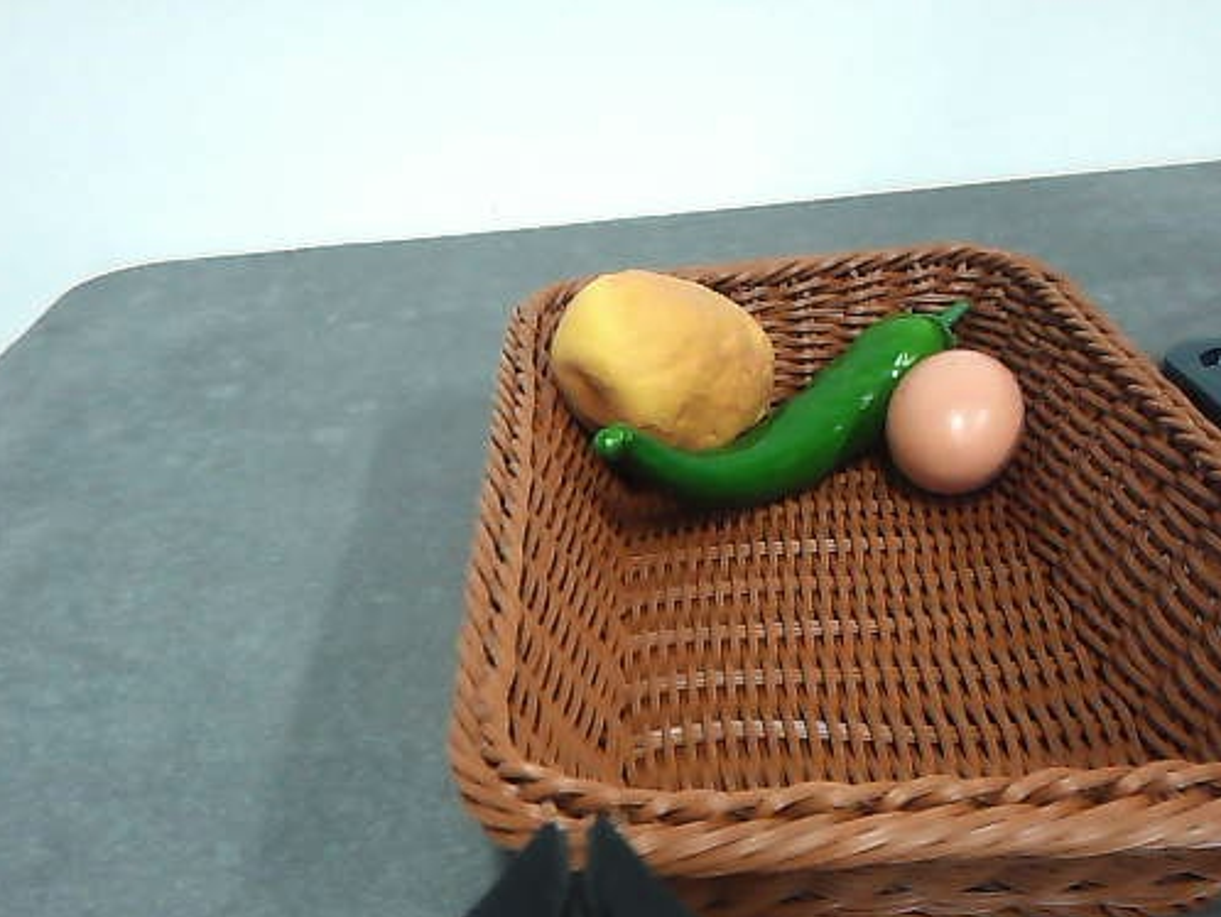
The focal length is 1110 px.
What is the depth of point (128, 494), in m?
0.451
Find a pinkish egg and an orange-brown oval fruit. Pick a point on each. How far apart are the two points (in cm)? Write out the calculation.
Pinkish egg: at (952, 422), depth ≈ 35.3 cm
Orange-brown oval fruit: at (663, 359), depth ≈ 34.5 cm
Gap in the image plane ≈ 9.4 cm
Depth gap = 35.3 − 34.5 = 0.8 cm
Total distance = √(gap in the image plane² + depth gap²) = √(9.4² + 0.8²) = 9.4 cm
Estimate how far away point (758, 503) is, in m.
0.372
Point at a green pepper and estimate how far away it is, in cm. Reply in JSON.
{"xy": [793, 437], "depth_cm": 37.0}
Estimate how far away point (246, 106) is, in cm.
64.8
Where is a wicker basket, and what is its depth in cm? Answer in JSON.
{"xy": [584, 614], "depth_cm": 30.5}
